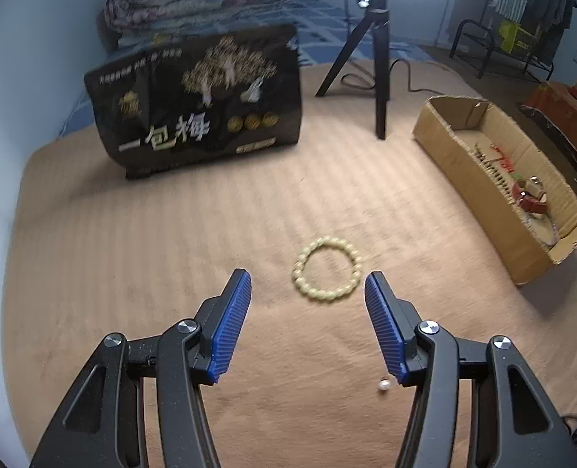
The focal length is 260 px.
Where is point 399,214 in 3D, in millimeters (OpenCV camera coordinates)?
(117, -19, 259)

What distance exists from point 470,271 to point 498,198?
0.081 m

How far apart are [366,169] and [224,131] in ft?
0.559

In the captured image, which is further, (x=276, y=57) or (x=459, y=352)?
(x=276, y=57)

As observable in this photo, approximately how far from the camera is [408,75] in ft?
1.431

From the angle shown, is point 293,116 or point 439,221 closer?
point 439,221

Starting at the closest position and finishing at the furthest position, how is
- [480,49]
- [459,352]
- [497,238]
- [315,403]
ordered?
[459,352] → [315,403] → [497,238] → [480,49]

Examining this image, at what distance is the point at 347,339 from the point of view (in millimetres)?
199

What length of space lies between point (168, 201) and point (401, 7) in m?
1.982

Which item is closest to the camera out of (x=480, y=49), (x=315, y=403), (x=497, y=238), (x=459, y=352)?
(x=459, y=352)

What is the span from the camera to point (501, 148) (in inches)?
11.98

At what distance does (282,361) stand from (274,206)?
0.150m

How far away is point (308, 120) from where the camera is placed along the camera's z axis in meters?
0.341

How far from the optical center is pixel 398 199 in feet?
0.885

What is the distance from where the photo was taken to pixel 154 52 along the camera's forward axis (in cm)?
18.6

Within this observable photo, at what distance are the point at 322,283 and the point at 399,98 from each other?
361 mm

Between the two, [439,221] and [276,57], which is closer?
[276,57]

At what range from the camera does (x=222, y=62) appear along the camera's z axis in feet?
0.699

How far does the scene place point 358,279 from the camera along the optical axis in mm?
221

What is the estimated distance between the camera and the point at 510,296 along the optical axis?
0.666ft

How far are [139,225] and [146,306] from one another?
0.092 metres

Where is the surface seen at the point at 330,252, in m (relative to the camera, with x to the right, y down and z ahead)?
(0.038, 0.018, 0.239)

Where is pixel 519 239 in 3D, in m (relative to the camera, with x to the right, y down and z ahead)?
(0.231, 0.012, 0.187)
